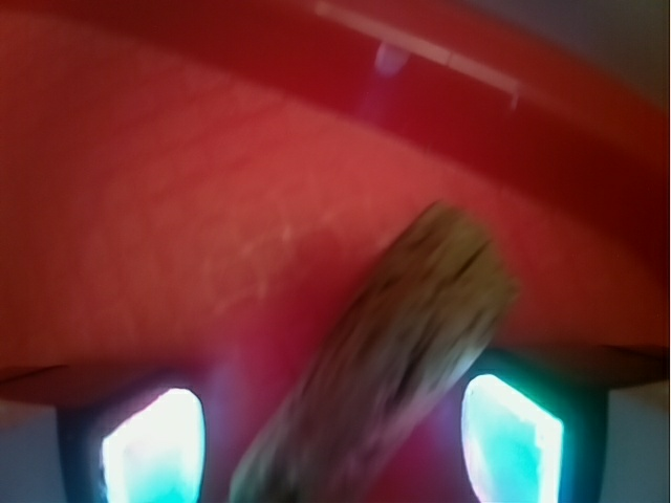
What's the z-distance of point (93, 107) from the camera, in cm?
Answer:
8.7 cm
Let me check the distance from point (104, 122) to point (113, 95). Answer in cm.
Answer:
0.8 cm
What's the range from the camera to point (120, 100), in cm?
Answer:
8.8 cm
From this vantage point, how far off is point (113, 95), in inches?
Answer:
3.5 in
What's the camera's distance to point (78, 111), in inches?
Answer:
3.4 in
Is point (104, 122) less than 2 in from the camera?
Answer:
Nope
